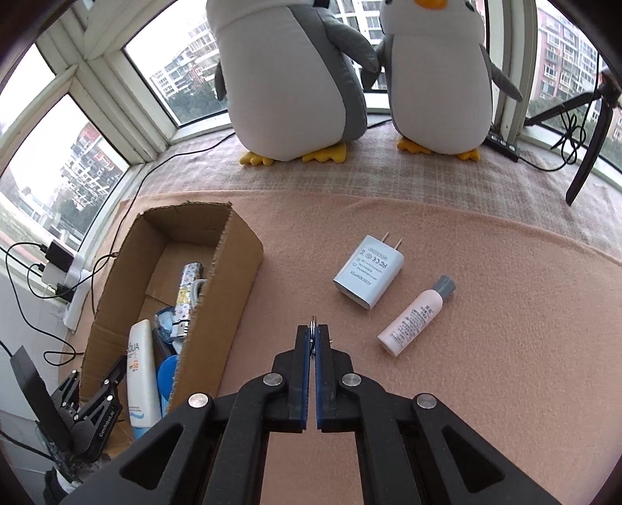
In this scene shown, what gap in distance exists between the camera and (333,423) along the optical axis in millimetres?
64

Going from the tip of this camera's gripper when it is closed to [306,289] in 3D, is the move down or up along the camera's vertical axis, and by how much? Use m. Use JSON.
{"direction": "up", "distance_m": 0.020}

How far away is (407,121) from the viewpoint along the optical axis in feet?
0.698

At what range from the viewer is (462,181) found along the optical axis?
8.30 inches

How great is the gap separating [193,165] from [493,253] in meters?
0.462

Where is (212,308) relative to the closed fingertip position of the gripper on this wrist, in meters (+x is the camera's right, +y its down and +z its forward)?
(-0.072, -0.009, 0.031)

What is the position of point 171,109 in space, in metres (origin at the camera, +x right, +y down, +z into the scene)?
(-0.334, -0.381, 0.401)

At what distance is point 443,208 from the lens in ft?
0.653

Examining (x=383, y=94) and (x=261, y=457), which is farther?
(x=383, y=94)

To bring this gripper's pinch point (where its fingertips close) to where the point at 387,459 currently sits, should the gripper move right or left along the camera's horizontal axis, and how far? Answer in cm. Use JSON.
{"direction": "right", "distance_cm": 1.7}

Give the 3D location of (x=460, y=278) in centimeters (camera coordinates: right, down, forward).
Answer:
(12.2, 0.7, 17.1)

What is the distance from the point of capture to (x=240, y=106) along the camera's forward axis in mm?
226

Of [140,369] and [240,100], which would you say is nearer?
[140,369]

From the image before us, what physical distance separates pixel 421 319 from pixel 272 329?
119 millimetres

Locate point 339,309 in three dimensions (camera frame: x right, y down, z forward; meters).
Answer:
(0.022, 0.031, 0.189)

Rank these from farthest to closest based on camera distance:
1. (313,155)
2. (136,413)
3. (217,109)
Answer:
(217,109) → (313,155) → (136,413)

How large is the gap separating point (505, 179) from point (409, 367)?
0.239 m

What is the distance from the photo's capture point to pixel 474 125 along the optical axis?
0.577 ft

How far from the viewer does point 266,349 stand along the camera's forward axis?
189 mm

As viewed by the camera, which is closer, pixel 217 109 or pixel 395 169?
pixel 395 169

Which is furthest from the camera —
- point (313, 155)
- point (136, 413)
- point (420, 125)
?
point (313, 155)

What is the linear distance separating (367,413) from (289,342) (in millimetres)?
131

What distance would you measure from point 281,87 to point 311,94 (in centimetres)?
3.3

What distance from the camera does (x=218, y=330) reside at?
0.561ft

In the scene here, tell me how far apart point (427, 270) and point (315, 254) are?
0.100 meters

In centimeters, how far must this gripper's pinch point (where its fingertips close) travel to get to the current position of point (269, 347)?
7.5

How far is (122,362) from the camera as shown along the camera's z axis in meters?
0.199
